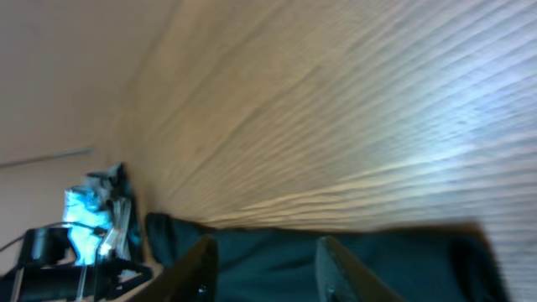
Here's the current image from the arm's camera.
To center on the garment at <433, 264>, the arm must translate right.
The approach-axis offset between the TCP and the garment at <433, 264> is 0.089 meters.
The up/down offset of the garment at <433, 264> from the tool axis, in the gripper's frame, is 0.104 meters down.
